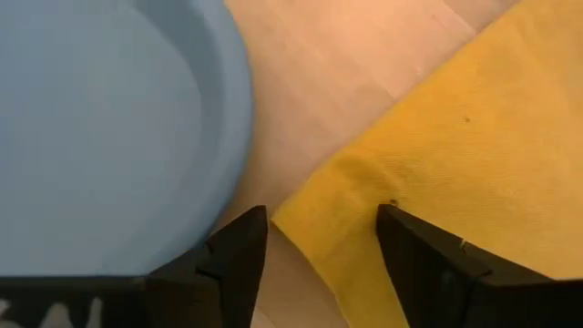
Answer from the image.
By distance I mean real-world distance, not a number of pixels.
<question>Distance of the spot at pixel [408, 97] relative to the spot at pixel [435, 90]?</question>
<answer>about 11 mm</answer>
<question>how far away is the spot at pixel [435, 90] from the camera in this shot</question>
<answer>about 110 mm</answer>
<question>Please tell me the depth of the spot at pixel [452, 115] as seen from the camera.</question>
<answer>about 109 mm</answer>
<question>The spot at pixel [408, 97] is how far from the camera?</question>
<answer>about 109 mm</answer>
<question>Range to the spot at pixel [287, 49]?</question>
<answer>about 108 mm</answer>
<question>the depth at the spot at pixel [166, 170]?</question>
<answer>about 97 mm</answer>
<question>Tell me the distance from the viewpoint to the spot at pixel [283, 116].</question>
<answer>about 106 mm</answer>
